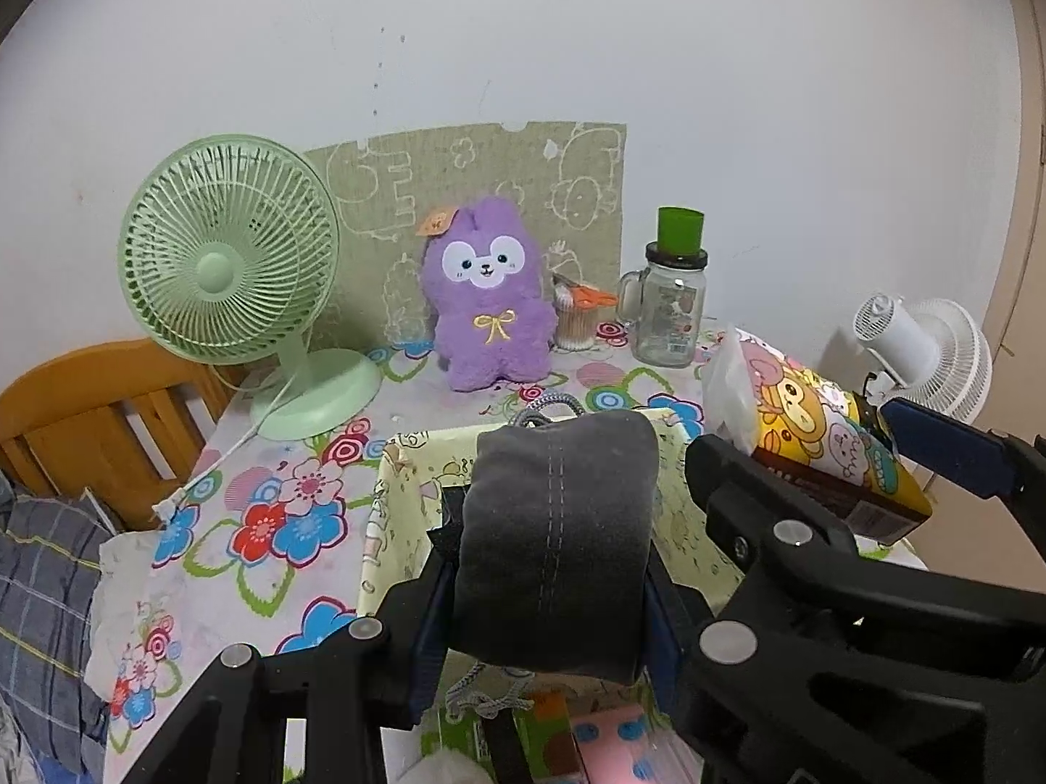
A lid slides in horizontally and hides the purple plush toy only after hiding the green lid. From which side of the image does it enter: left or right? Return JSON.
Answer:
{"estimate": "right"}
Facing the camera, which way do I nudge the green lid so it gets nearer the purple plush toy, my right or left? Return JSON.
Answer:
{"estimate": "right"}
